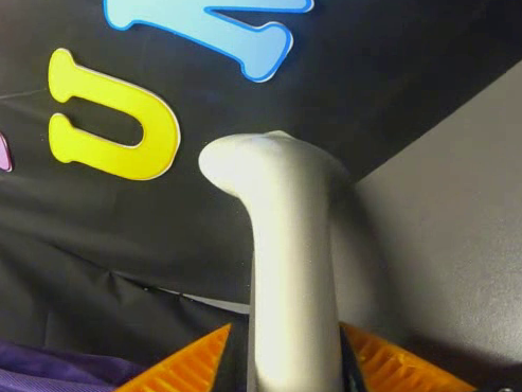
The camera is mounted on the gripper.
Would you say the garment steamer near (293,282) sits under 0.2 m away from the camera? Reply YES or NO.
YES
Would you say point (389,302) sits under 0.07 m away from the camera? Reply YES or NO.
NO
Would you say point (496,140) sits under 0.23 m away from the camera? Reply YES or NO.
YES
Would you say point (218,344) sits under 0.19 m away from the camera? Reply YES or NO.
YES
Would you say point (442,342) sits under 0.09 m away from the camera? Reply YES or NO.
NO
